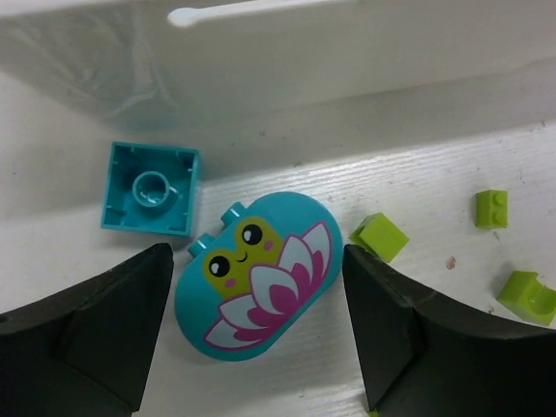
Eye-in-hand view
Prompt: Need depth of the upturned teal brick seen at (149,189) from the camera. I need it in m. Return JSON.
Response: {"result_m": 0.138}

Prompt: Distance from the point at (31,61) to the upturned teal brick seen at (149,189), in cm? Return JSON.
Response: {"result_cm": 6.1}

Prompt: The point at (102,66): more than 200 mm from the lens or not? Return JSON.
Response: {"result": false}

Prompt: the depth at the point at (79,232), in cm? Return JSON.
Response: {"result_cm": 15.1}

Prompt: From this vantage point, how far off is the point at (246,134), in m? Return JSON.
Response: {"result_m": 0.161}

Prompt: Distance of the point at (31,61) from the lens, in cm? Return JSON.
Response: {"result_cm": 8.4}

